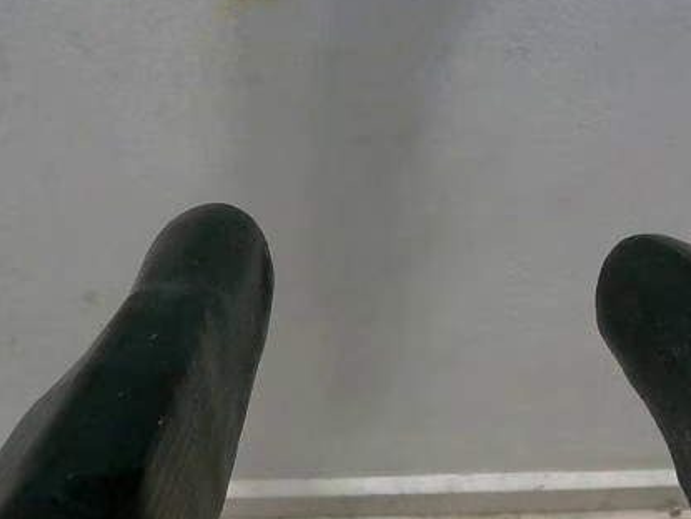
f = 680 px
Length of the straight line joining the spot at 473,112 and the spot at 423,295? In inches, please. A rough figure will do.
6 in
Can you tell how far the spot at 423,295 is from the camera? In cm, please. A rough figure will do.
42 cm
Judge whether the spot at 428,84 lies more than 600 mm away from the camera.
no
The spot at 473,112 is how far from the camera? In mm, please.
312 mm
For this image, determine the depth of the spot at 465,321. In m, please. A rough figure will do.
0.44 m
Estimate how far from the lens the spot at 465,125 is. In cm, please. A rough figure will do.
32 cm
